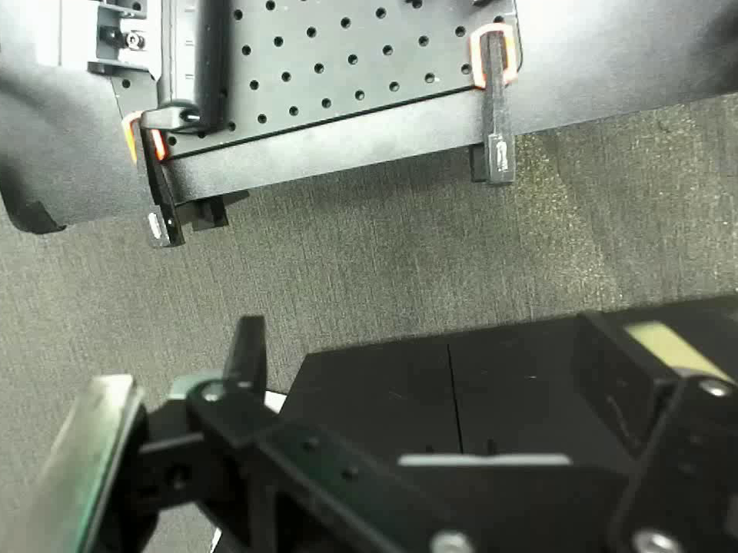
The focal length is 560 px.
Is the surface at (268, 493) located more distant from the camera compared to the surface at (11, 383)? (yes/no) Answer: no
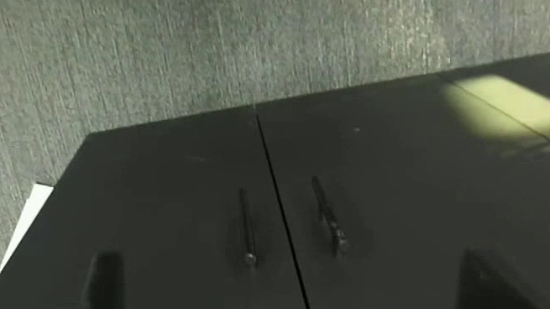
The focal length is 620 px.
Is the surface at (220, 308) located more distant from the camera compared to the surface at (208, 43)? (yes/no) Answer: no
